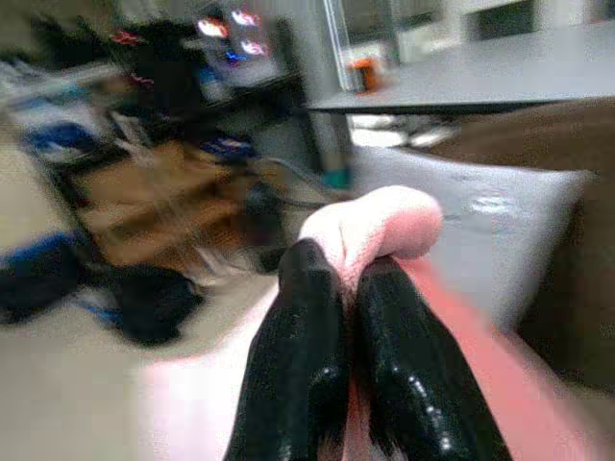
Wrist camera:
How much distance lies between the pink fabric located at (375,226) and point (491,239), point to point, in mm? 433 millimeters
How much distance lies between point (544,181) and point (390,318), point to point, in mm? 510 millimeters
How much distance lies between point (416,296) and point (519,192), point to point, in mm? 475 millimeters
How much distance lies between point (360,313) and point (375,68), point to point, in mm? 1051 millimeters
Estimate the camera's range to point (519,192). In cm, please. 47.7 centimeters
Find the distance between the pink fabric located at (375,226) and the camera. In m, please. 0.087 meters
